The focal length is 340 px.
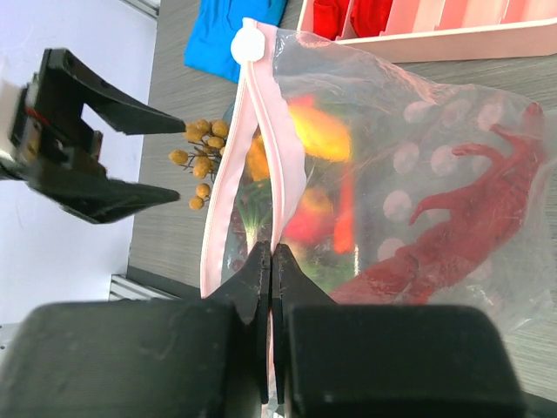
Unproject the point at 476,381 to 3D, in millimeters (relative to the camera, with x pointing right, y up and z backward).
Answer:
(18, -16, -30)

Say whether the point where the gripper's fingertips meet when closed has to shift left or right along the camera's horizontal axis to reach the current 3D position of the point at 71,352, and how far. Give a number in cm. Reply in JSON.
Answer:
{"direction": "left", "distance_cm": 1.7}

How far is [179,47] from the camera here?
0.793 meters

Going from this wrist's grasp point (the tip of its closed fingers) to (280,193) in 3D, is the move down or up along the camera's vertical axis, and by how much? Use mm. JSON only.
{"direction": "up", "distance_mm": 24}

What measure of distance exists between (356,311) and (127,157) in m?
0.976

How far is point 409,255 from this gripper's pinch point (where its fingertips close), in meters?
0.160

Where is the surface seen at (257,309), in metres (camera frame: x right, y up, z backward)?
(-0.005, -0.022, -0.075)

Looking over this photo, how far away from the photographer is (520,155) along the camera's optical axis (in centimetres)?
32.4

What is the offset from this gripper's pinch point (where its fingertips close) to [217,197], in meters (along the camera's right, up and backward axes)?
(-0.028, 0.024, -0.017)

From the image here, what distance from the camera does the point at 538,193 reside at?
330 mm

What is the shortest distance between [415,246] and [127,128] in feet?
0.975

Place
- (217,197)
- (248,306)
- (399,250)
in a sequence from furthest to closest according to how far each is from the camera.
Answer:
(399,250)
(217,197)
(248,306)

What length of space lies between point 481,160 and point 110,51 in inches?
35.37

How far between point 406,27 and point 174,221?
22.04 inches

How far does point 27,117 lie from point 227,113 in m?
0.408

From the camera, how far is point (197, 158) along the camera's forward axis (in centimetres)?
51.1

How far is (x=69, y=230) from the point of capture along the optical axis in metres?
0.812

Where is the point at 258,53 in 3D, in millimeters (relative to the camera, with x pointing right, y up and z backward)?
(-10, 72, -156)

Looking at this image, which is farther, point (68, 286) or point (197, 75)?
point (68, 286)

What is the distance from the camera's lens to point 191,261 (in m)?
0.685

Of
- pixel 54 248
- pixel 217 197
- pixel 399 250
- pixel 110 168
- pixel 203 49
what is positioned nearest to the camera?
pixel 217 197

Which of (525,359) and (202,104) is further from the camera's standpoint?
(202,104)

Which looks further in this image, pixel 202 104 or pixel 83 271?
pixel 83 271

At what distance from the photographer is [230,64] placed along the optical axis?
2.111 ft

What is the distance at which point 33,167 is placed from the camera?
244 mm

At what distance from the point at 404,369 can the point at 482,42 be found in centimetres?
40.5

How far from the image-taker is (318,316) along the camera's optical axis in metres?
0.034
